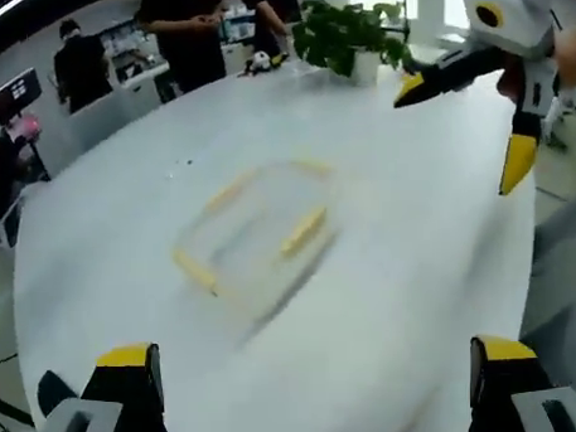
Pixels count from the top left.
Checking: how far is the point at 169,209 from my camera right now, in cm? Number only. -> 41
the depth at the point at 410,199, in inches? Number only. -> 14
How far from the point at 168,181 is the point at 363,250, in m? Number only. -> 0.38
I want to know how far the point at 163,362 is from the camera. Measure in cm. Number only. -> 23
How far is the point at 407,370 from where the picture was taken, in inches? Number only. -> 7
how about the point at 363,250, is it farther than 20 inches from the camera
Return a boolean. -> False
